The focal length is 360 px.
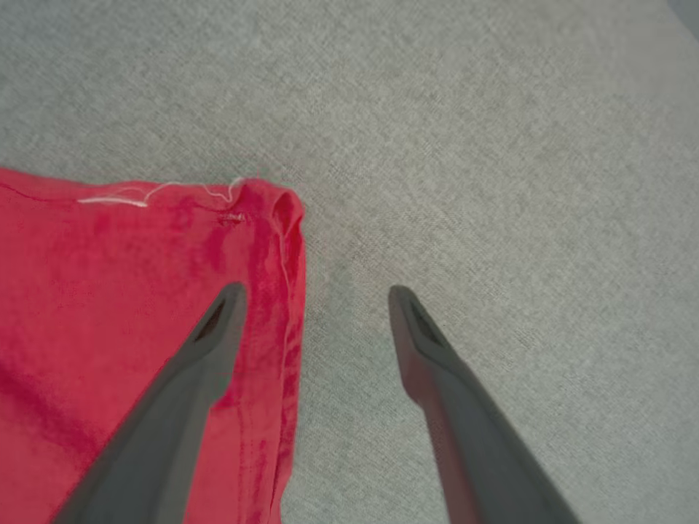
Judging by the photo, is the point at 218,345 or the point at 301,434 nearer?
the point at 218,345

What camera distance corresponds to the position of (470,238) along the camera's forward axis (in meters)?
0.174

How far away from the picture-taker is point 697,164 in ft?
0.693

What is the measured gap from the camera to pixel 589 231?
0.192 m

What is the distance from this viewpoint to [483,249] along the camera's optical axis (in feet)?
0.578

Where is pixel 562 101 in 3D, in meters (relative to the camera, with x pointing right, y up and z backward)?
(0.100, 0.076, -0.181)

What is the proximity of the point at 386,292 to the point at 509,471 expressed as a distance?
10.8 cm

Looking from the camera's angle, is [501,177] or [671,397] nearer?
[501,177]

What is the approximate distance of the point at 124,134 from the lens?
131mm

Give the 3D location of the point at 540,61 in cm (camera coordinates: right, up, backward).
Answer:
(8.8, 9.3, -17.6)

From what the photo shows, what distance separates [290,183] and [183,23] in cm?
7.5

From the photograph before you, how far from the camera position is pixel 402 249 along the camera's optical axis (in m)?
0.166

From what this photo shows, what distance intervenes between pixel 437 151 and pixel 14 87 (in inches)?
6.92

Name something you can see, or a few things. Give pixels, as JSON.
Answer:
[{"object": "loose white thread", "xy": [116, 199]}]

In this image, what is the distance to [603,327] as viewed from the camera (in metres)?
0.200

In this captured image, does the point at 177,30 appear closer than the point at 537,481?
No

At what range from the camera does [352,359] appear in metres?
0.168

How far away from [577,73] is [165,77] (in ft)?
0.619
